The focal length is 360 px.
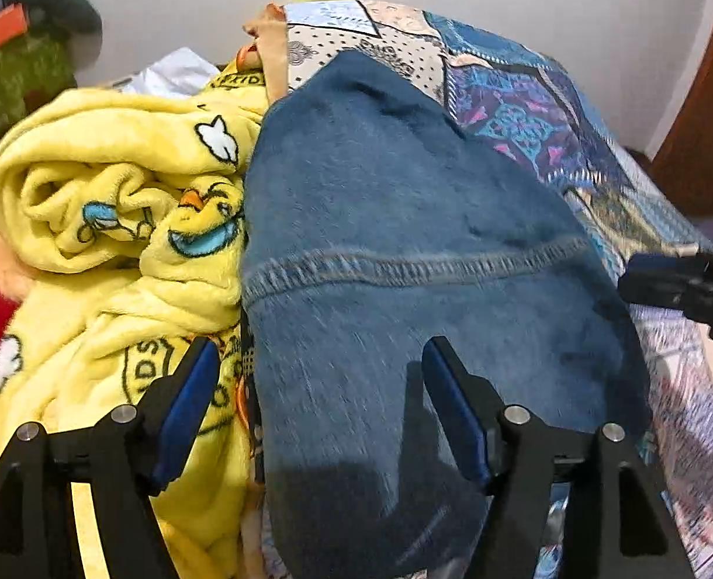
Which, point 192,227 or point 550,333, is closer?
point 550,333

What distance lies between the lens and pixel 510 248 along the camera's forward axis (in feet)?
0.643

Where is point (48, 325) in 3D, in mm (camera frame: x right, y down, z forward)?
(-218, 34, 187)

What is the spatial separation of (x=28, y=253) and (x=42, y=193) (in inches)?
1.81

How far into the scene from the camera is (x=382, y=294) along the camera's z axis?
0.150 m

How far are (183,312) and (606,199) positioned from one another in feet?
1.520

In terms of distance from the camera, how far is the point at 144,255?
208 millimetres

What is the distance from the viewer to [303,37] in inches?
13.50

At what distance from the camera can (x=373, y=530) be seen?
0.351ft

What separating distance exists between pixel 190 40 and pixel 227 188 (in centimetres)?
120.9

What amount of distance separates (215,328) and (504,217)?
19.5 cm

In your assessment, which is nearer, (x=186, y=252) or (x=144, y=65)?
(x=186, y=252)

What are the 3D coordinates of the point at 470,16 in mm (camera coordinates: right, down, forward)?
(475, -1023, 1033)

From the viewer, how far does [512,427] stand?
2.83 inches

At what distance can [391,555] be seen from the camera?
10.3 cm

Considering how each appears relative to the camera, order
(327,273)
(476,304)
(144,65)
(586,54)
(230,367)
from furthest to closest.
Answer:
(586,54)
(144,65)
(230,367)
(476,304)
(327,273)

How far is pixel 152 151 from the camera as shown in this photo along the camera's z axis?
20.8 cm

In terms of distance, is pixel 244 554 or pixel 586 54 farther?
pixel 586 54

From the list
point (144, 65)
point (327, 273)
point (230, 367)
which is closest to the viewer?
point (327, 273)

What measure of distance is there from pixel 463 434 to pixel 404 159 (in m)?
0.151

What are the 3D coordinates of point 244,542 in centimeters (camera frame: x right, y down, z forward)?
(-6.4, 16.2, 17.7)

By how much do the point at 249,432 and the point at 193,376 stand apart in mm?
122

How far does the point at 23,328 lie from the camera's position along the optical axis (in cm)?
17.9
